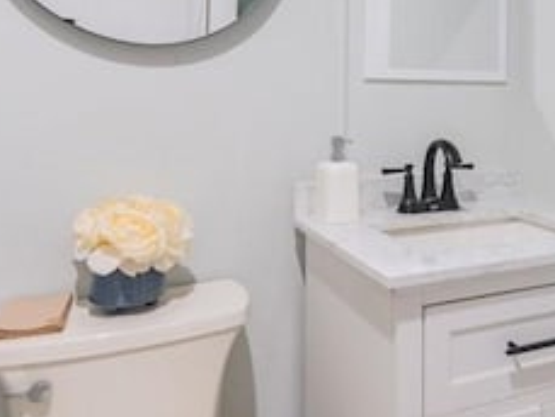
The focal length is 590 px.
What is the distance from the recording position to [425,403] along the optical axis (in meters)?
1.05

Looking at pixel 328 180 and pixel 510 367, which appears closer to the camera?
pixel 510 367

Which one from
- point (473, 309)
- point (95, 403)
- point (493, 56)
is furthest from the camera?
point (493, 56)

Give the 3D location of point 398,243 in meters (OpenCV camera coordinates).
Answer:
(0.26, 0.06, 1.19)

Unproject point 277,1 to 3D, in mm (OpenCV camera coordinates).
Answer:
(9, -512, 1406)

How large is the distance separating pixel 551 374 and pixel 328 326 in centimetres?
47

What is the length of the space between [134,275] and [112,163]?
280 millimetres

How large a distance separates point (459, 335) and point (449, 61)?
0.80 meters

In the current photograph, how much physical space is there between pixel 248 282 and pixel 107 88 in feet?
1.81

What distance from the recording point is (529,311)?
107 cm

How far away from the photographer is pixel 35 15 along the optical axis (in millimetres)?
1303

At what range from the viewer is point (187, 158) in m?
1.42

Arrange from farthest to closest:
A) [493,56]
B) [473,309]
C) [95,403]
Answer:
[493,56] > [95,403] > [473,309]

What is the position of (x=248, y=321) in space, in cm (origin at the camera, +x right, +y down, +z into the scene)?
(-5, 25, 153)

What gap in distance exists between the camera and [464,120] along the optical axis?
1.58 meters

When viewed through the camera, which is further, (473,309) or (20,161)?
(20,161)

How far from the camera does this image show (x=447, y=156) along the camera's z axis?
57.6 inches

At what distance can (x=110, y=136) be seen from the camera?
138cm

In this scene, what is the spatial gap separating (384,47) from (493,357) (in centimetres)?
80

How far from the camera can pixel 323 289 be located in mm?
1385

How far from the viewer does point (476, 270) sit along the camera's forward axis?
100 cm

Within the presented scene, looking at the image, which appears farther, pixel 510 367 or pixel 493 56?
pixel 493 56

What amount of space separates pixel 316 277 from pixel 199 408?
0.35 metres
